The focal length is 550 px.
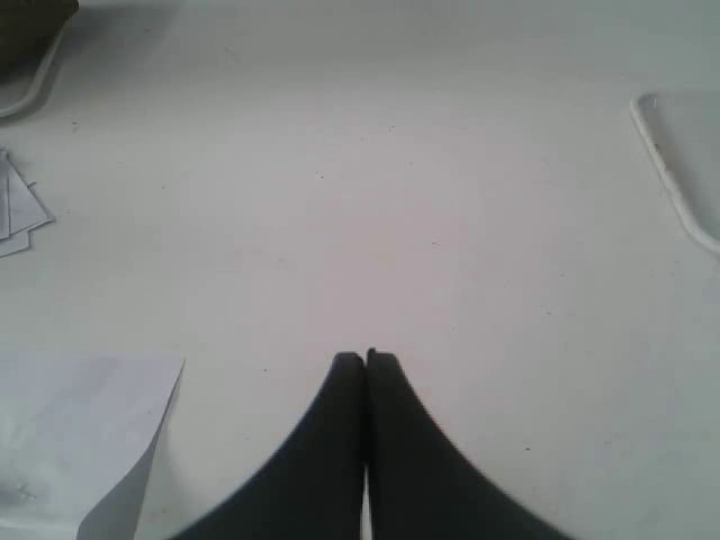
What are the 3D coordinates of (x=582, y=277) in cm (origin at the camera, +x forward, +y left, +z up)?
(31.9, -12.9, -1.8)

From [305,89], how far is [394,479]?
1.483ft

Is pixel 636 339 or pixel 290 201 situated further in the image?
pixel 290 201

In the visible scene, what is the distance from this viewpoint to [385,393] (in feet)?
0.316

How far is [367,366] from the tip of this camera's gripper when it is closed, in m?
0.013

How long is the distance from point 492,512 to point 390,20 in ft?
1.938

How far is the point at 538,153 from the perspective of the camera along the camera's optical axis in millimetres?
412

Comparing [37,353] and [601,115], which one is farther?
[601,115]

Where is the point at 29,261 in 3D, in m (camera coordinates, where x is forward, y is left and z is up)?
(0.336, 0.197, -0.010)

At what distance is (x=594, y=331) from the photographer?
29.1 centimetres

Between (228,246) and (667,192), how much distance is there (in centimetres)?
29.1

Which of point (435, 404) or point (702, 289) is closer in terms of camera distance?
point (435, 404)

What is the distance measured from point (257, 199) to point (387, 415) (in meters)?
0.304

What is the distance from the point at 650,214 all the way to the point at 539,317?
12.4cm

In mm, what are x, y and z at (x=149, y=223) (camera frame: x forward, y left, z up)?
(361, 136, 14)

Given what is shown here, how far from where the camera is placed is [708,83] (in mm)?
473

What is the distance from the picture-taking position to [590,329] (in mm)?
292

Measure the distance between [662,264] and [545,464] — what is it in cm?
15.4

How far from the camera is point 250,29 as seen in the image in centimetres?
58.1

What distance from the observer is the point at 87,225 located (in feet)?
1.183

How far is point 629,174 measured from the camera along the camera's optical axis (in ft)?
1.280

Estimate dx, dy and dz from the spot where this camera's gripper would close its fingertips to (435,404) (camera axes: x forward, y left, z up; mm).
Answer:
(140, -35, -43)

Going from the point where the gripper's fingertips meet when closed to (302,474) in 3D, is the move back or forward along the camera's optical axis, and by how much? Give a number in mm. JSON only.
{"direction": "back", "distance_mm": 47}

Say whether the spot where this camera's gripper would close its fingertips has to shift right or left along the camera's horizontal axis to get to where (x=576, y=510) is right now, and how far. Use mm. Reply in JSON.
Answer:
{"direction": "right", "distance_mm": 86}

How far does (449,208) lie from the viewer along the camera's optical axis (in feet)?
1.204

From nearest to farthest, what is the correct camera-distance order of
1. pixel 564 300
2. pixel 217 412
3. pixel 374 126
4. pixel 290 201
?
pixel 217 412 < pixel 564 300 < pixel 290 201 < pixel 374 126

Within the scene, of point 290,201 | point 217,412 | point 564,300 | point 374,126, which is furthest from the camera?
point 374,126
